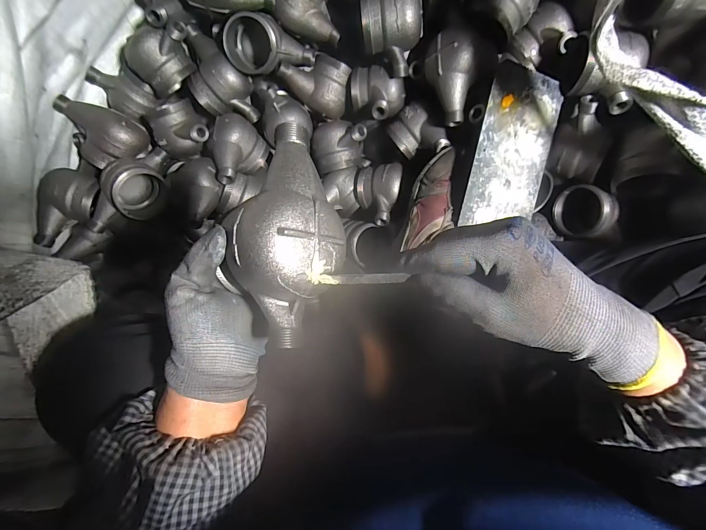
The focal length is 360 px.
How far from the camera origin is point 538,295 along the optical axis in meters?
0.197

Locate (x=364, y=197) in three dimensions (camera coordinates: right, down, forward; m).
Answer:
(0.020, -0.114, 0.594)

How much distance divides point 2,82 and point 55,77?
0.587 feet

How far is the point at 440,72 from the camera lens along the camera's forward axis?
18.77 inches

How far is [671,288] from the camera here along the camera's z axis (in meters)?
0.310

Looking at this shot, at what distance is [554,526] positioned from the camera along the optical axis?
0.179 metres

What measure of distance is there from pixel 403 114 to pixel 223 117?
0.287 metres

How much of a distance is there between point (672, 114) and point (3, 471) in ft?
2.182

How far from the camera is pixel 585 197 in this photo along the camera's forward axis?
0.538m

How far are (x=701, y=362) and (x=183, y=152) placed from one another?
650 millimetres

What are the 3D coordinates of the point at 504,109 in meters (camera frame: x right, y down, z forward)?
(0.198, -0.204, 0.466)

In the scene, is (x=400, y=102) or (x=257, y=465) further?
(x=400, y=102)

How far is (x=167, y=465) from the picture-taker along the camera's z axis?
22.0 cm

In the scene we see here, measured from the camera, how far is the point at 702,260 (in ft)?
0.978

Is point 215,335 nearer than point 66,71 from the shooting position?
Yes

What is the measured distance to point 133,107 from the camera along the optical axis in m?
0.567

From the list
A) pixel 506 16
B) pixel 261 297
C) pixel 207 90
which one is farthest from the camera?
pixel 207 90

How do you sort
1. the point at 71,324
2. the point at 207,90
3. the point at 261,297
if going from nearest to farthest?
the point at 261,297
the point at 71,324
the point at 207,90

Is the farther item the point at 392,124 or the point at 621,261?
the point at 392,124

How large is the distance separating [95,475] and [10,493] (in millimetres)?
86

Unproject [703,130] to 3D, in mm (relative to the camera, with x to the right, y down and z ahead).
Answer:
(342, -131, 347)

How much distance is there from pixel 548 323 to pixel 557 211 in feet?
1.415

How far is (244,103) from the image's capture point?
0.571 m
